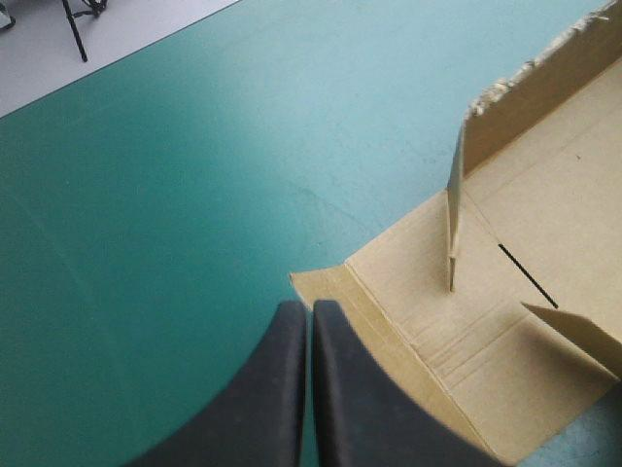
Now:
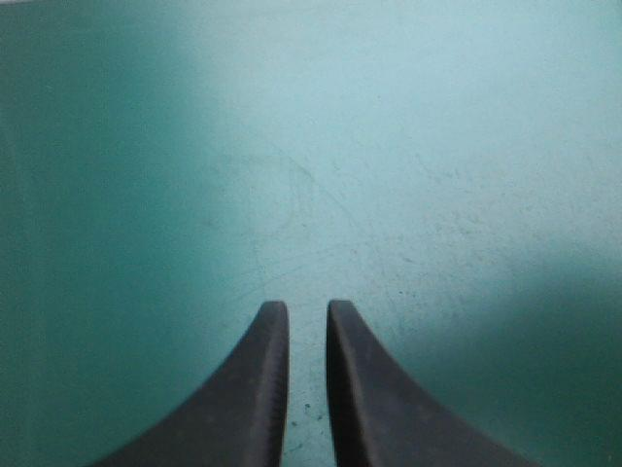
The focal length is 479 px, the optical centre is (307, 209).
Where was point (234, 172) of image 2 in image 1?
[246, 212]
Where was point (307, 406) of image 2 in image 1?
hidden
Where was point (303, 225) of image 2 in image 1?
[319, 242]
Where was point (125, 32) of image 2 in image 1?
[121, 110]
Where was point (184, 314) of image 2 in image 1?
[238, 352]
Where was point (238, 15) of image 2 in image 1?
[211, 58]
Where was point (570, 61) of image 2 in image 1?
out of view
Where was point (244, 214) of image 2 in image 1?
[265, 248]
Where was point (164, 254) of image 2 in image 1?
[208, 304]
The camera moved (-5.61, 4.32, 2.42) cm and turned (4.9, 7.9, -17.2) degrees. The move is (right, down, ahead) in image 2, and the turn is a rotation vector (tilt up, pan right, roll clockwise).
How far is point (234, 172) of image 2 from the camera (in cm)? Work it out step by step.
Match in image 1: (246, 212)
Lens distortion: small
With the camera's turn undone = (246, 212) rotated by (-4.9, -7.9, 17.2) degrees = (174, 224)
Parallax in x = 174 − 234 = -60 px
Pixels from centre = 174 − 307 = -133 px
Depth = (focal length × move right − pixels from centre × move ahead) / parallax = (479 × (-5.61) − (-133) × 2.42) / (-60) = (-2687.19 − (-321.86)) / (-60) = -2365.33 / (-60) = 39.4 cm
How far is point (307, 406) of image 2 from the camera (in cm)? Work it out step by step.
Match in image 1: hidden, so can't triangulate
Depth ≈ 31.3 cm
